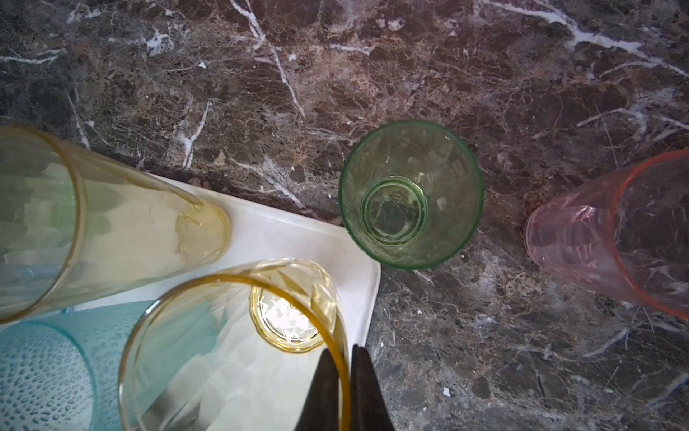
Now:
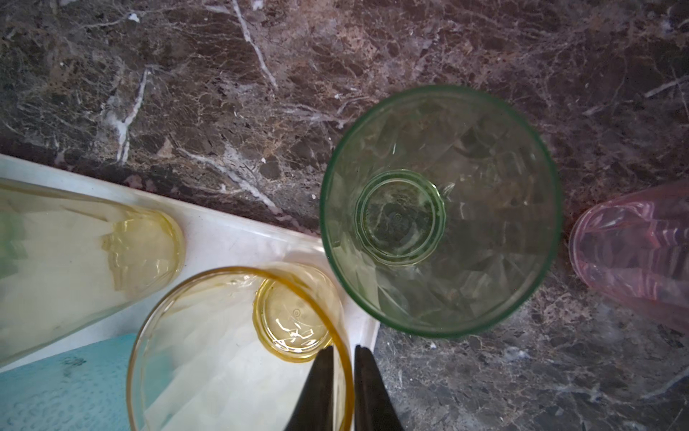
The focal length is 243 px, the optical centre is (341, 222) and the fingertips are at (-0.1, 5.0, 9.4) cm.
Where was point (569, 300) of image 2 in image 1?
[525, 277]
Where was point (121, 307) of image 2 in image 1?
[180, 272]
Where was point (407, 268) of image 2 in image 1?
[400, 249]
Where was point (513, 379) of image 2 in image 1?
[483, 339]
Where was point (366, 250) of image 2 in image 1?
[369, 236]
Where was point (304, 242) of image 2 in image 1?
[322, 229]
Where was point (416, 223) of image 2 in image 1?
[406, 216]
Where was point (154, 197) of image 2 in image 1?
[212, 193]
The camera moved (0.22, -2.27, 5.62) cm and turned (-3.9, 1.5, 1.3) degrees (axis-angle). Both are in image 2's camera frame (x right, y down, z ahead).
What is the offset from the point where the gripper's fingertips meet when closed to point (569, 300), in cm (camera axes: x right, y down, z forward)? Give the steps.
Same point in image 1: (525, 277)
Lens distortion: small
Without the rotation = (525, 277) rotated by (3.9, -1.5, -1.3) degrees = (514, 255)
Disparity in x = 514 - 569 = -55 px
Pixels from centre = 514 - 341 = 173 px
Depth = (focal length * move right - pixels from centre * move ahead) / disparity = (243 * 0.22 - 173 * 5.62) / (-55) = (53.46 - 972.26) / (-55) = -918.8 / (-55) = 16.7 cm
Right of the camera: about 15.8 cm
Down from the camera: about 5.0 cm
Offset = (right, down, depth) - fingertips = (15.8, 5.0, 16.7) - (-0.1, 5.0, 9.4) = (15.9, 0.0, 7.3) cm
If I closed now, would that point be between the fingertips? no
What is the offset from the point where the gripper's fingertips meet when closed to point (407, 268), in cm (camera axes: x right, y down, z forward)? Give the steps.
Same point in image 1: (400, 249)
Lens distortion: small
Without the rotation = (400, 249) rotated by (3.9, -1.5, -1.3) degrees = (393, 231)
Disparity in y = 231 - 268 = -37 px
Pixels from centre = 231 - 222 = 9 px
Depth = (focal length * move down - pixels from centre * move ahead) / disparity = (243 * (-2.27) - 9 * 5.62) / (-37) = (-551.61 - 50.58) / (-37) = -602.19 / (-37) = 16.3 cm
Right of the camera: about 4.5 cm
Down from the camera: about 2.9 cm
Offset = (right, down, depth) - fingertips = (4.5, 2.9, 16.3) - (-0.1, 5.0, 9.4) = (4.6, -2.1, 6.9) cm
If I closed now, would that point be between the fingertips? no
